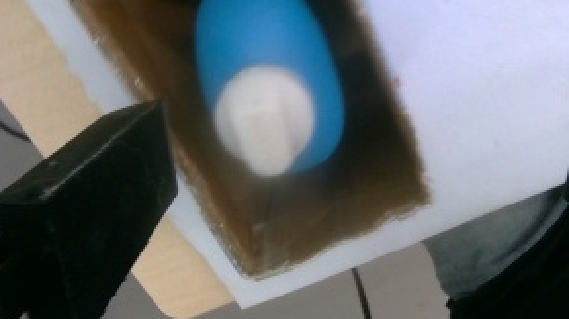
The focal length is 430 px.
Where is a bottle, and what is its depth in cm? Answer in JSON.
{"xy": [268, 87], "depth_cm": 13.6}
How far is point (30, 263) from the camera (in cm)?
6.4
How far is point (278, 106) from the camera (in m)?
0.135
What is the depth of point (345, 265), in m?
0.391
